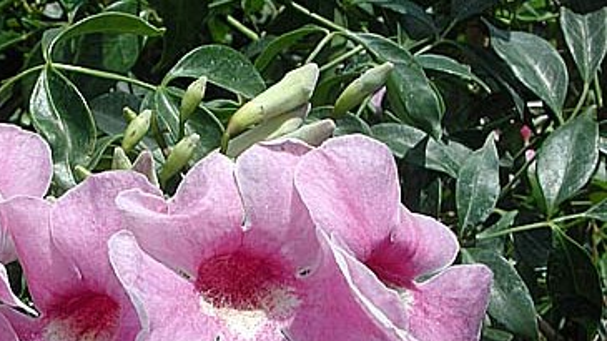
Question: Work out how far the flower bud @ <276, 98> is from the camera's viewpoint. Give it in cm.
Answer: Somewhere near 40.1 cm.

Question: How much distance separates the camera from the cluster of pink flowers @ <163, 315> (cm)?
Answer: Roughly 35.4 cm.

